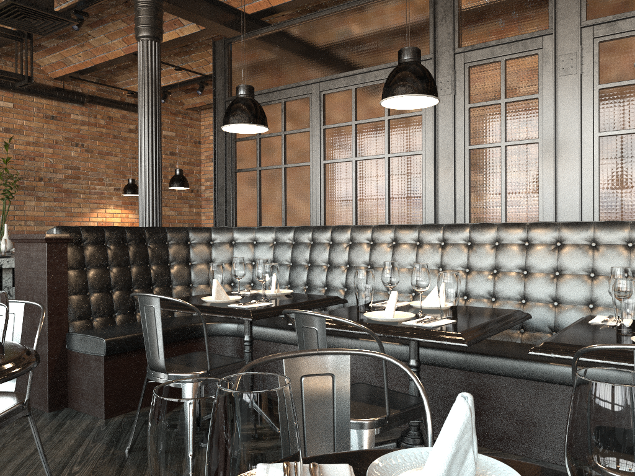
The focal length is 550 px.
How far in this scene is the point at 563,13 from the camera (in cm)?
361

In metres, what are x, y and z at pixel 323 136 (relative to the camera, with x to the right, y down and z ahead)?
(0.05, -0.88, 4.76)

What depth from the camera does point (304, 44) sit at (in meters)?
4.89

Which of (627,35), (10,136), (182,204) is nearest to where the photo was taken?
(627,35)

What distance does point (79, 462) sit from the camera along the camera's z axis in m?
2.77

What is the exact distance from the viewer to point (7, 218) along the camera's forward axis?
733cm

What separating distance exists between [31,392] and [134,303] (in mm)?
878

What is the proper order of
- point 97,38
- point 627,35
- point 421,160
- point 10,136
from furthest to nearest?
1. point 10,136
2. point 97,38
3. point 421,160
4. point 627,35

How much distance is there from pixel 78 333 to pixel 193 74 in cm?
555

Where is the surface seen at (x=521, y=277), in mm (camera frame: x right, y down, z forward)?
(1222, 240, 3298)

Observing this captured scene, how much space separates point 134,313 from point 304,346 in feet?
7.86

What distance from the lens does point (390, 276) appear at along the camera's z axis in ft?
8.95

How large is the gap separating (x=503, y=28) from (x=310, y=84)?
1671 millimetres

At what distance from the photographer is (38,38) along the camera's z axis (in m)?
7.12

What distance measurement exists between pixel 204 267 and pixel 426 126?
6.85 ft

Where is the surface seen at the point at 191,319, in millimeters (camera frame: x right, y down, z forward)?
(-938, 606, 4088)

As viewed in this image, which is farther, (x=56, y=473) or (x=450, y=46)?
(x=450, y=46)

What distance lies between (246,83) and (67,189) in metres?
4.48

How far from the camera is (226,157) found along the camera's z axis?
5443mm

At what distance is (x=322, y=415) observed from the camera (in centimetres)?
135

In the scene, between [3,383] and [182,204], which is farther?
[182,204]

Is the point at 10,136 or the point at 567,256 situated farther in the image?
the point at 10,136

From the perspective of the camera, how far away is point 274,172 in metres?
5.11
